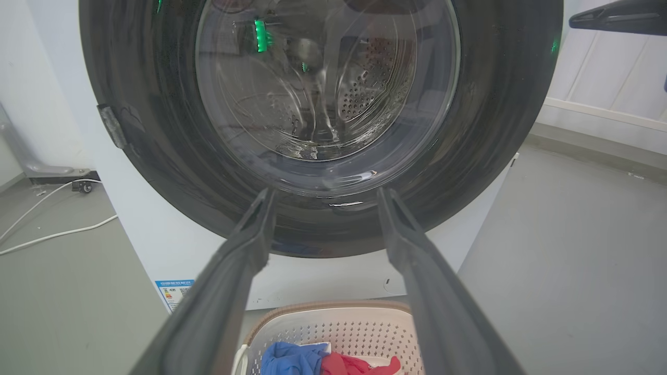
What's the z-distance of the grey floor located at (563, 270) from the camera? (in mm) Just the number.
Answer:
690
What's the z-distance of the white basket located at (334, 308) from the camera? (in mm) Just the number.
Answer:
432
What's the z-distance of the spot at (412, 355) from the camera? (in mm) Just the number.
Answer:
433
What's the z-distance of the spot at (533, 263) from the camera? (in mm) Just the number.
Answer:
709
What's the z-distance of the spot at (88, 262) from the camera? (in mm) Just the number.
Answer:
653
